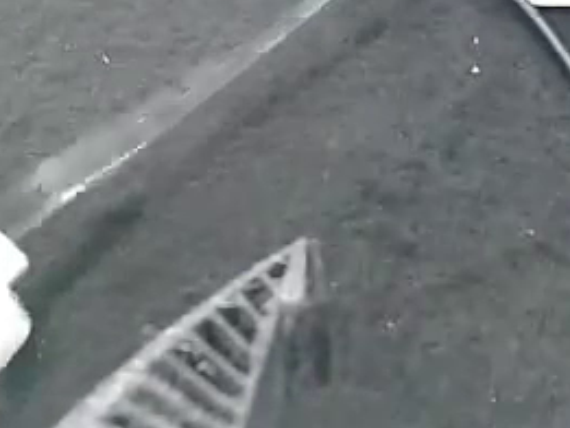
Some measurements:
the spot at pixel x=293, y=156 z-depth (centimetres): 23
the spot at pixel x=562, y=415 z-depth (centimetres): 19
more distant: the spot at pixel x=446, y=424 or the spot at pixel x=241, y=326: spot at pixel x=446, y=424
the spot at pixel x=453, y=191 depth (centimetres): 22
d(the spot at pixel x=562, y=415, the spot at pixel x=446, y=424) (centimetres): 2
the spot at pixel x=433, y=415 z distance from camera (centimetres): 20
